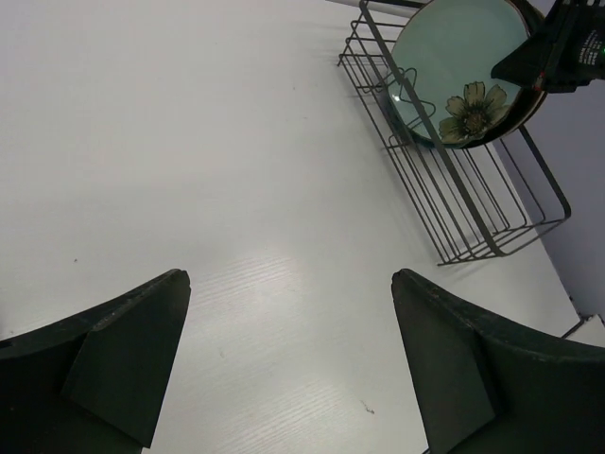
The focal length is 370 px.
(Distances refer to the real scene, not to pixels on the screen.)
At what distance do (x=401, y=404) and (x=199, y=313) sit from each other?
26.0cm

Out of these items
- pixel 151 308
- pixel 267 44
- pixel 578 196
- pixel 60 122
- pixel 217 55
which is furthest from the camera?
pixel 578 196

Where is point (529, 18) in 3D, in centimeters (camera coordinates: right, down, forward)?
(27.9, -26.6, 45.4)

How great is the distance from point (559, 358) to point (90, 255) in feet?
1.170

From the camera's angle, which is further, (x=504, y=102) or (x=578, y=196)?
(x=578, y=196)

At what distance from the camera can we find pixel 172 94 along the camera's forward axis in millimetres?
428

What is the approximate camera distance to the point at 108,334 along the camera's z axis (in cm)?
8.9

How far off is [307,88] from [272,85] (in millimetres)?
60

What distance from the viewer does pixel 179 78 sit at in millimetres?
441

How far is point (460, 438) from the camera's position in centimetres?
8.8

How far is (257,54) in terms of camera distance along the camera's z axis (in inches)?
20.45

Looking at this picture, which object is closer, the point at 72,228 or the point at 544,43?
the point at 72,228

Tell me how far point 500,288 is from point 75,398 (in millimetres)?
647

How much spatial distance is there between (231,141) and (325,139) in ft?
0.475

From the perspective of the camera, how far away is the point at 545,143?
0.741 meters

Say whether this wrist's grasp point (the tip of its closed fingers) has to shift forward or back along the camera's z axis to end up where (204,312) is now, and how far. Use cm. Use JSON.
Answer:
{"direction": "forward", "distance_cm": 21.0}

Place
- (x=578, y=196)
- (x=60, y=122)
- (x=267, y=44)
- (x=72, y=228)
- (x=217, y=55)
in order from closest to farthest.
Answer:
(x=72, y=228) → (x=60, y=122) → (x=217, y=55) → (x=267, y=44) → (x=578, y=196)

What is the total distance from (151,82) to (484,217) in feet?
1.842

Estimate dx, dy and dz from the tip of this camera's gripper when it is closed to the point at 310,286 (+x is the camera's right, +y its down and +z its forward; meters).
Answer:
(0.012, 0.046, 0.279)

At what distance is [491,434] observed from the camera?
7.5 centimetres

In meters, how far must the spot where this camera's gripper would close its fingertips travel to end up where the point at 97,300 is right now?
0.246

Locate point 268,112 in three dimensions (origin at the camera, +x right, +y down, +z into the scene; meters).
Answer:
(-0.048, -0.160, 0.491)

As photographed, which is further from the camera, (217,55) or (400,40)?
(400,40)

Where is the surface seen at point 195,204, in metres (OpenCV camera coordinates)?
(-0.117, -0.029, 0.394)

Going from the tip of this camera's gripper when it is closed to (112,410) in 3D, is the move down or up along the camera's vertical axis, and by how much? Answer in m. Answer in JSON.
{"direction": "down", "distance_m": 0.028}

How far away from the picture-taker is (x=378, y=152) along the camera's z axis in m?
0.572

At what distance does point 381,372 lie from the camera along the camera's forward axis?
1.429 ft
